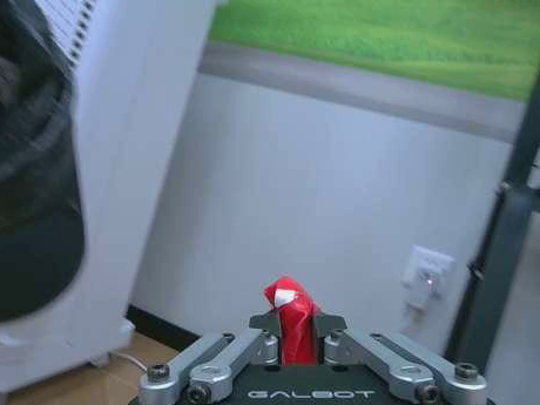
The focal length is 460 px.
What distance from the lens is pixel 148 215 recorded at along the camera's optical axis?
89.0 centimetres

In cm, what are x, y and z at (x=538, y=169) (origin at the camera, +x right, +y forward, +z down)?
(53.2, 90.9, -6.5)

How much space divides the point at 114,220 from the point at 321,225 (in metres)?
0.458

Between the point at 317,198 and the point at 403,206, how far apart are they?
0.190 meters

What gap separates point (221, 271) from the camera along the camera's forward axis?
111.9cm

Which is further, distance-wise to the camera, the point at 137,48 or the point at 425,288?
the point at 425,288

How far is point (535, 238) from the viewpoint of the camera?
89.6 centimetres

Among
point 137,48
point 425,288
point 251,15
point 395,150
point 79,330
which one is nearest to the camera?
point 137,48

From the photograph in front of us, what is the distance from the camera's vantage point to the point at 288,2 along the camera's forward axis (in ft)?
3.632

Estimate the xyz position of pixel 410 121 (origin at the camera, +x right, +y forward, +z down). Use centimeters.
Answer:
(30.1, 99.4, -17.4)

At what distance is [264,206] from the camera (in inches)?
43.04

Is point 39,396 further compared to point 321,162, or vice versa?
point 321,162

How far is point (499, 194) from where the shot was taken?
79.4cm

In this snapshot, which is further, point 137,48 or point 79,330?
point 79,330

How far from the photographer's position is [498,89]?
0.940 metres

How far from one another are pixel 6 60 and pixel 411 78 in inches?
32.00

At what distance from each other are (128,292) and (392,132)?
2.122ft

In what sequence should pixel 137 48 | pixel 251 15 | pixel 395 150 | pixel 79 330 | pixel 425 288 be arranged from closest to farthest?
pixel 137 48, pixel 79 330, pixel 425 288, pixel 395 150, pixel 251 15

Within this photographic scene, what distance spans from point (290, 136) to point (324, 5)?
312 mm

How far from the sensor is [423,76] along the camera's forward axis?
0.992 meters

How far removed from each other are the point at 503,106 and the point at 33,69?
0.875 meters

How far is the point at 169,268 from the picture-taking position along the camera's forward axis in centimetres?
116.7

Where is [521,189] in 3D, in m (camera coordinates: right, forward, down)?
(0.388, 0.705, -0.020)
